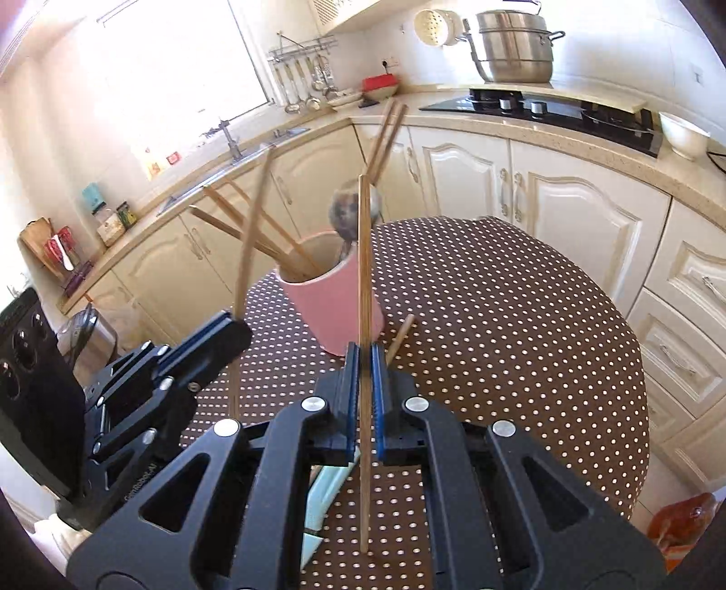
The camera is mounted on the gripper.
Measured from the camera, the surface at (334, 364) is 29 centimeters away.
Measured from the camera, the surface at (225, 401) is 28 centimeters away.
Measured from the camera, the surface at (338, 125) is 111 centimeters away.
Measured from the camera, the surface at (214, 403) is 28 centimeters away.
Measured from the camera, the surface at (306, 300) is 24 centimeters away.
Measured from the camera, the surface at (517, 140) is 51 centimeters away.
